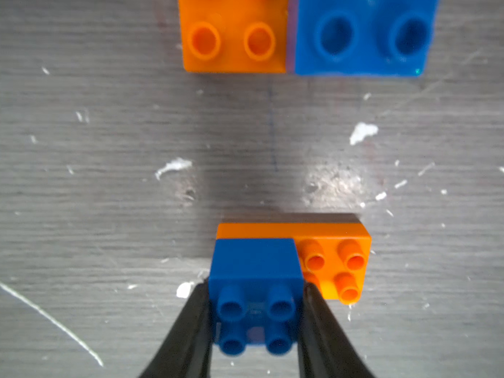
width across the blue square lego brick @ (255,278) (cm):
2.9
